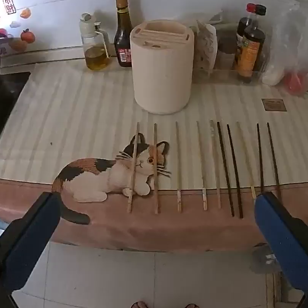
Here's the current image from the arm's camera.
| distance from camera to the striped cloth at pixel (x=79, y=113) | 0.63 meters |
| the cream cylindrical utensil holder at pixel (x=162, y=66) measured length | 0.25 meters |
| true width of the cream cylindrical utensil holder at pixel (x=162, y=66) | 0.14 meters |
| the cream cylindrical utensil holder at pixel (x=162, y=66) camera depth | 0.50 meters |
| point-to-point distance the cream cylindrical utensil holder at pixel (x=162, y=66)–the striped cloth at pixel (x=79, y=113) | 0.28 meters |
